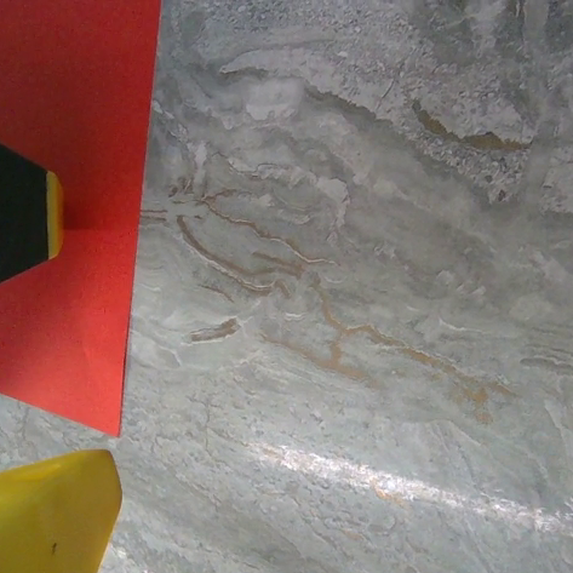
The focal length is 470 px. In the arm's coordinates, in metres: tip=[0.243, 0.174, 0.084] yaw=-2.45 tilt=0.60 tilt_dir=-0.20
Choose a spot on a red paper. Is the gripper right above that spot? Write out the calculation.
Red paper: at (56, 73)
Going straight down, the gripper lands at: (433, 398)
Offset right in the picture ≈ -0.173 m
Offset up in the picture ≈ 0.143 m
Picture right, in the arm's axes = (cos(yaw), sin(yaw)) = (cos(-2.45), sin(-2.45)) = (-0.770, -0.638)
Picture up, in the arm's axes = (-sin(yaw), cos(yaw)) = (0.638, -0.770)
Move = offset right * picture right + offset up * picture up = -0.173 * (-0.770, -0.638) + 0.143 * (0.638, -0.770) = (0.224, 0.000) m
New position = tip + move = (0.243, 0.174) + (0.224, 0.000) = (0.467, 0.174) m
Length of the move = sqrt(0.224^2 + 0.000^2) = 0.224 m
Lined up (within 0.02 m)? 0.224 >= 0.02, so no
